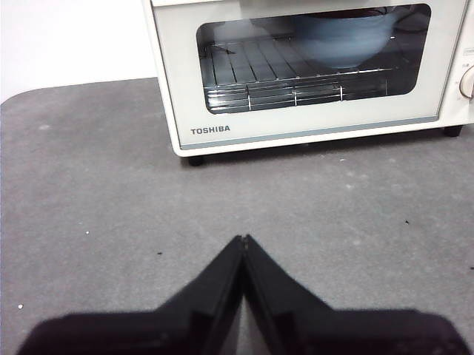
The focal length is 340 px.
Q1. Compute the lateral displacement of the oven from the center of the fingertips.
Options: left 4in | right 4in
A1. right 4in

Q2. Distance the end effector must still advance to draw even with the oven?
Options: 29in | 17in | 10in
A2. 10in

